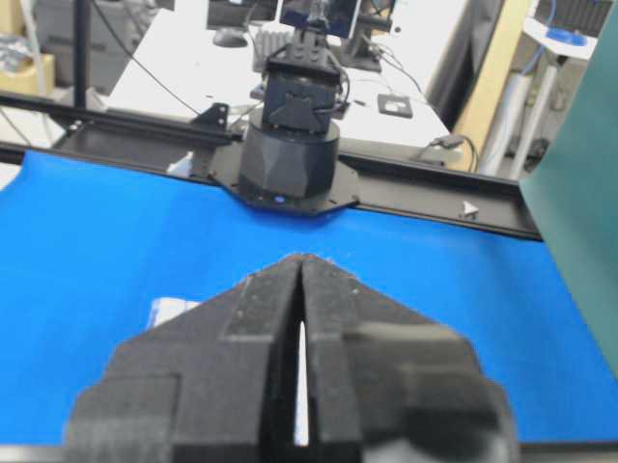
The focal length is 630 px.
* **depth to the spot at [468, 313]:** 68 centimetres.
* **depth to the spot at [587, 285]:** 69 centimetres.
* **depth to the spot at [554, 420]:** 56 centimetres.
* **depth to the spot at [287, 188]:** 80 centimetres.
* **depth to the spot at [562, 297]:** 75 centimetres.
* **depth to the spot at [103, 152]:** 88 centimetres.
